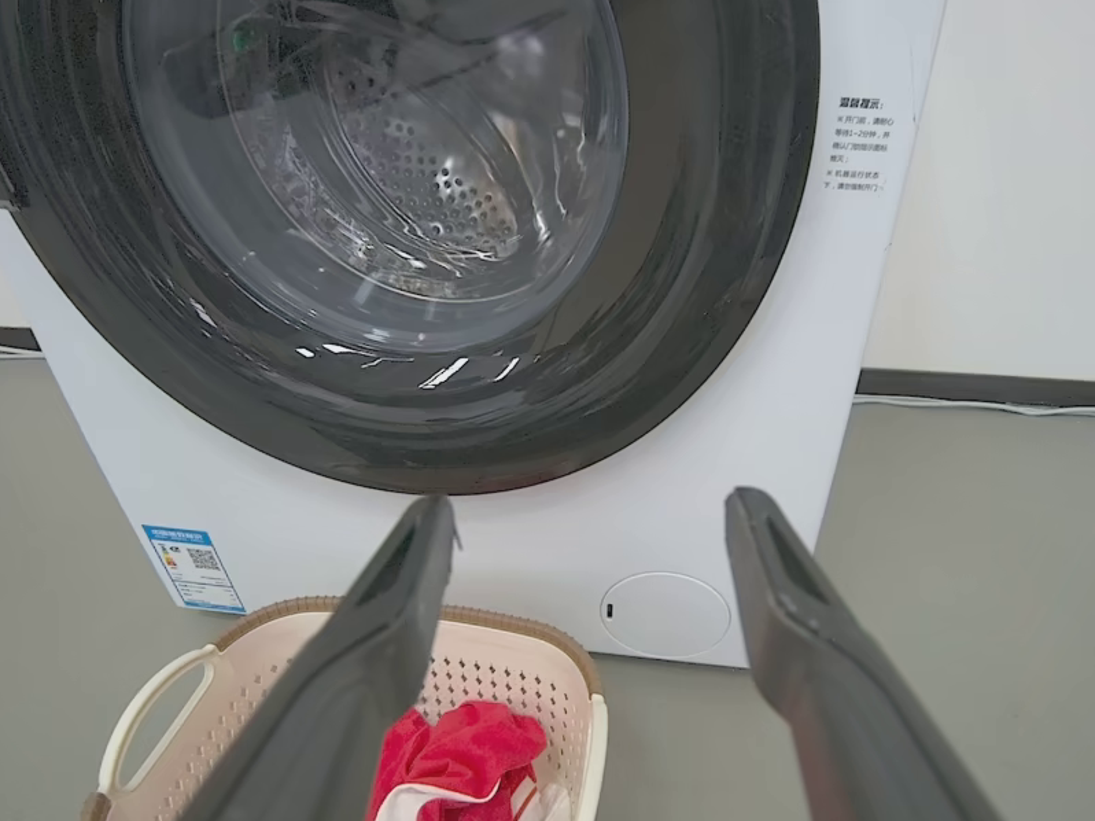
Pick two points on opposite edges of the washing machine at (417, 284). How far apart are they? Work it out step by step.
Actual size ≈ 62.6 cm
Opposite edges: (13, 284), (877, 284)
Size in pixels = 877 - 13 = 864 px
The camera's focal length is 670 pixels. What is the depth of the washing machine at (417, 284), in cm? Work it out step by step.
Distance from the camera = focal length × actual size / size in pixels = 670 × 62.6 / 864 = 48.5 cm
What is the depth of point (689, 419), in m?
0.498
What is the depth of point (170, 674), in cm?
47.2
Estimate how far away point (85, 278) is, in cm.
46.0
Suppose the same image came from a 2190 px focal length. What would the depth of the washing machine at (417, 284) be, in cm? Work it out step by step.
Distance from the camera = focal length × actual size / size in pixels = 2190 × 62.6 / 864 = 158.7 cm
